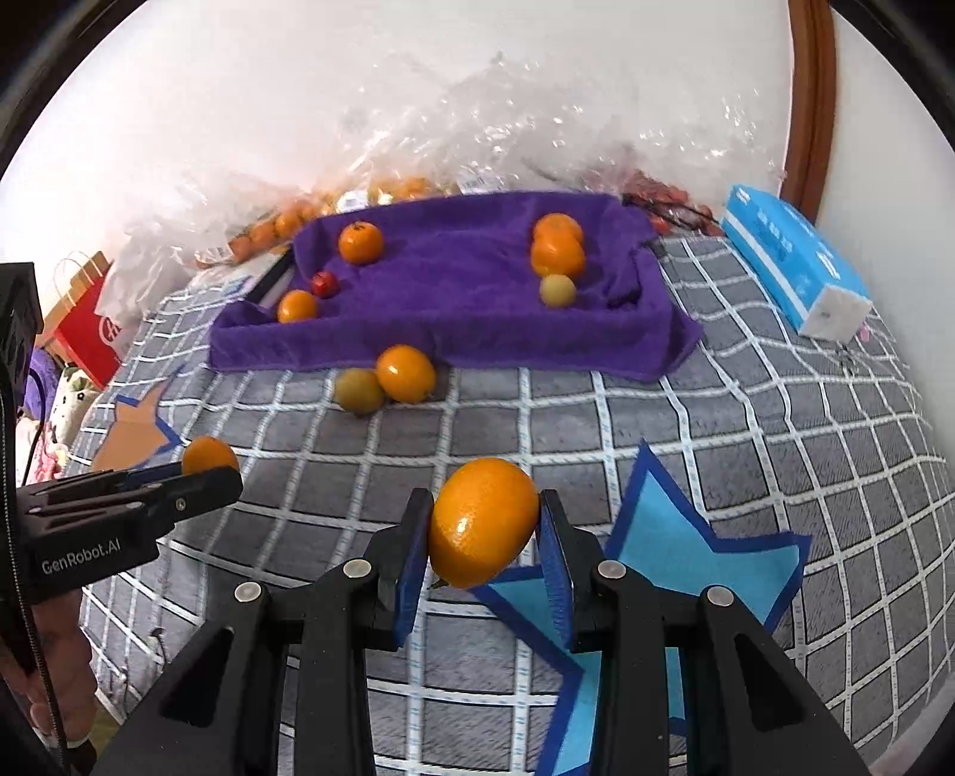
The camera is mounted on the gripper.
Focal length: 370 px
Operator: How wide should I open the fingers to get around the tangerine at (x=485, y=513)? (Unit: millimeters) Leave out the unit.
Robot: 29
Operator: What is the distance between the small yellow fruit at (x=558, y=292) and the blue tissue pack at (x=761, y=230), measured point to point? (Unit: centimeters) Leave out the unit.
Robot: 20.8
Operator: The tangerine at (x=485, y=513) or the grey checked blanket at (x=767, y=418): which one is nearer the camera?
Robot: tangerine
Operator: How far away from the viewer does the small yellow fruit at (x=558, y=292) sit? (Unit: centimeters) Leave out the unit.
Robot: 22.7
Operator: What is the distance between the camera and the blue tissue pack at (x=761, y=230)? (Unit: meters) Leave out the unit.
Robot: 0.224
